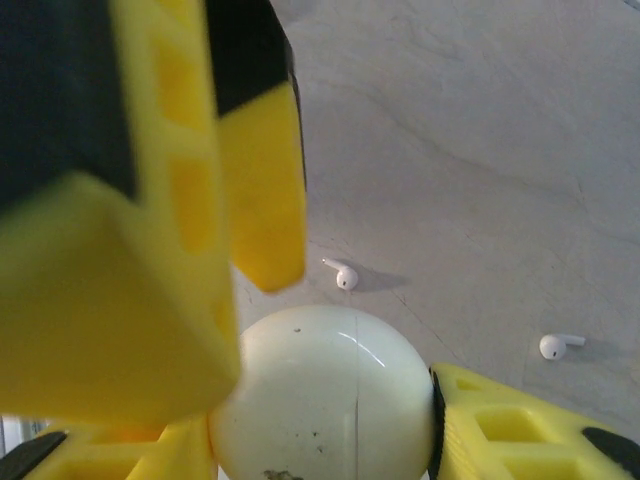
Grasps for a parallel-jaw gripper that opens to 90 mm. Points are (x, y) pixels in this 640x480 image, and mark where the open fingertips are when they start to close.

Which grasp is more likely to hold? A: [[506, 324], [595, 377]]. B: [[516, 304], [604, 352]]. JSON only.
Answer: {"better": "A", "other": "misses"}

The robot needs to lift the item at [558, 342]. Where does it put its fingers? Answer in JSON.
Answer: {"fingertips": [[506, 357], [591, 340]]}

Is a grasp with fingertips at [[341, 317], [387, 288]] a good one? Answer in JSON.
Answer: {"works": false, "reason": "misses"}

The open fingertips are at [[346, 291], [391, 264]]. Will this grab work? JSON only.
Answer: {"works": false, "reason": "slips"}

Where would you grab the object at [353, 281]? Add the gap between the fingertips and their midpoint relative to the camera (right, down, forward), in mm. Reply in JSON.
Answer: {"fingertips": [[309, 277], [384, 281]], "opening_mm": 57, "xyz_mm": [24, 29, 299]}

